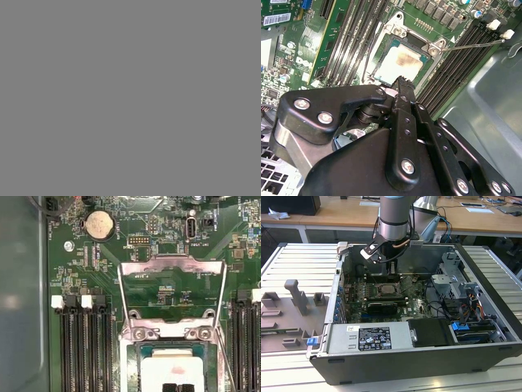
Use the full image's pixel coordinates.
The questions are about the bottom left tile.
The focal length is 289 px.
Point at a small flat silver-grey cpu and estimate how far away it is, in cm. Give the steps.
Position in the image: (170, 372)
Edges: (140, 380), (203, 377)
Span in pixels = sqrt((203 - 140)**2 + (380 - 377)**2) = 63 px
Physical span ~ 4.5 cm
Depth = focal length * physical span / span in pixels = 289 * 4.5 / 63 = 20.6 cm
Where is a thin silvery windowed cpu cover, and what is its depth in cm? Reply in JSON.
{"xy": [170, 261], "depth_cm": 15.9}
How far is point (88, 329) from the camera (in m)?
0.207
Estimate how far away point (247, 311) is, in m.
0.204
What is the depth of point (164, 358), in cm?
20.1
